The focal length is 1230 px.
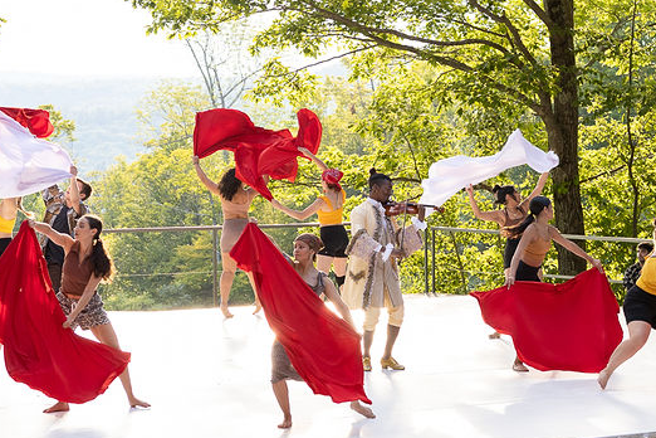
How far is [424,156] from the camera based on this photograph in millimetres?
27272

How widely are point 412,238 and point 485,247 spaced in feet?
86.2

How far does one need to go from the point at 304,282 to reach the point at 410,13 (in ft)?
41.8

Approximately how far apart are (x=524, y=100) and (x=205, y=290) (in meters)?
44.0

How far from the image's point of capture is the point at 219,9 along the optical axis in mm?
20417

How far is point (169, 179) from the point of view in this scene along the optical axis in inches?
2641

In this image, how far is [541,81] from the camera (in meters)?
19.1

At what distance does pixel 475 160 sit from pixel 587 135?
16.8m

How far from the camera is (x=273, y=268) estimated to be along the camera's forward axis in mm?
8299

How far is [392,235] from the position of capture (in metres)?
10.3

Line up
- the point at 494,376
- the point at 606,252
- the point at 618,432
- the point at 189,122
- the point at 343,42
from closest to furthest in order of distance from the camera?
1. the point at 618,432
2. the point at 494,376
3. the point at 343,42
4. the point at 606,252
5. the point at 189,122

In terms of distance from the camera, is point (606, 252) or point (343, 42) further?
point (606, 252)

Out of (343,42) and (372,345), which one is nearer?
(372,345)

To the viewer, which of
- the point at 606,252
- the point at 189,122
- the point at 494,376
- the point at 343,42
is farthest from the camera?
the point at 189,122

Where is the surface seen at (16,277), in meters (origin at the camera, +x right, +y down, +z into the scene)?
(-2.09, 0.39, 8.27)

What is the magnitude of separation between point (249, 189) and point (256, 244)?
83.8 inches

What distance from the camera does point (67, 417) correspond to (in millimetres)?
8781

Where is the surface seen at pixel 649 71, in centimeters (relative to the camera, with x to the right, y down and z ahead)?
(757, -348, 2922)

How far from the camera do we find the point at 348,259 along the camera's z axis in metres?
10.3

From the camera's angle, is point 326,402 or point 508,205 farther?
point 508,205

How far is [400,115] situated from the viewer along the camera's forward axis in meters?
24.1

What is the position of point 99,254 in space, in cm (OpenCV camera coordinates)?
(-160, 25, 865)

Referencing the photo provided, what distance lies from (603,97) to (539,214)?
989cm
